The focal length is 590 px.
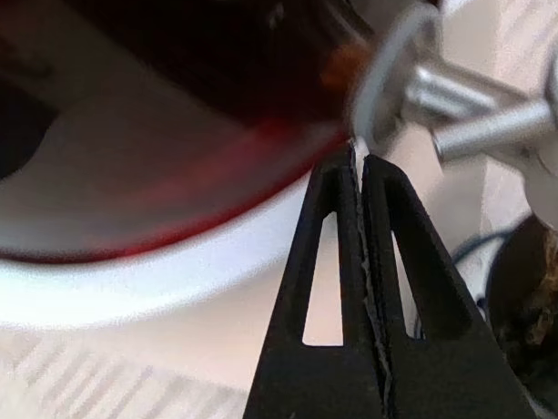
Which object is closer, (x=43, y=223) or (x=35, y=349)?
(x=43, y=223)

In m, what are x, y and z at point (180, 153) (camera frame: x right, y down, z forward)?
(-0.019, -0.011, 0.116)

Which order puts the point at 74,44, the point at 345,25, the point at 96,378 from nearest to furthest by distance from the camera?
the point at 74,44, the point at 345,25, the point at 96,378

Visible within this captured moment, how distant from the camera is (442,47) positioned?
0.462 ft

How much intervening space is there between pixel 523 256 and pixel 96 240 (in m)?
0.14

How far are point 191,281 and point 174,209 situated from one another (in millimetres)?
15

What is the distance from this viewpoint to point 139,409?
0.37 metres

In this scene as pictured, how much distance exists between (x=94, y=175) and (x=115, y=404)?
0.982ft

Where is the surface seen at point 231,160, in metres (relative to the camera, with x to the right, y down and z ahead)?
(-0.009, -0.010, 0.119)

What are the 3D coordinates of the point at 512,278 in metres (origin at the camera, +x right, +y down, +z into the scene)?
(0.082, 0.024, 0.206)

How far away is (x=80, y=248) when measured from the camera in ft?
0.44

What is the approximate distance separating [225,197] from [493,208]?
272 millimetres

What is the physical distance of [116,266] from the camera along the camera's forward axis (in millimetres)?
131

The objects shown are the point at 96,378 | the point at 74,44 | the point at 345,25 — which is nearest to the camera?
the point at 74,44

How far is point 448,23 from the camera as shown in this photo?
13.7cm

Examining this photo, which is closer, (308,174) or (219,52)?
(219,52)

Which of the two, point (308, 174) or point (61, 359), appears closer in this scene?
point (308, 174)

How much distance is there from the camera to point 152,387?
375mm

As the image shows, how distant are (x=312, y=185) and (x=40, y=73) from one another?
5.3 cm

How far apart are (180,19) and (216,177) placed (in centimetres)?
3.4

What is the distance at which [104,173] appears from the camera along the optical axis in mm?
116

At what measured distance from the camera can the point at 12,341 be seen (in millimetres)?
416

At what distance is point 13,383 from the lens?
40.3 cm
